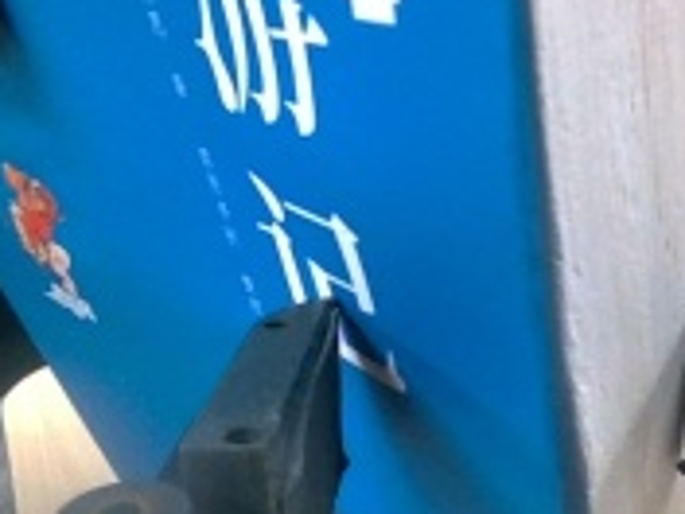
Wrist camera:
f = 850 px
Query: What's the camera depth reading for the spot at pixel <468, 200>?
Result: about 0.072 m
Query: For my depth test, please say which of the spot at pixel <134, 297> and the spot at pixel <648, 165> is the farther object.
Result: the spot at pixel <134, 297>
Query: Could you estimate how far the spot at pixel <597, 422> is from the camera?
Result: about 0.076 m
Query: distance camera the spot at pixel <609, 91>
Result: about 0.067 m
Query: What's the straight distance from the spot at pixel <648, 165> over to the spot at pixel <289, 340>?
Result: about 0.038 m
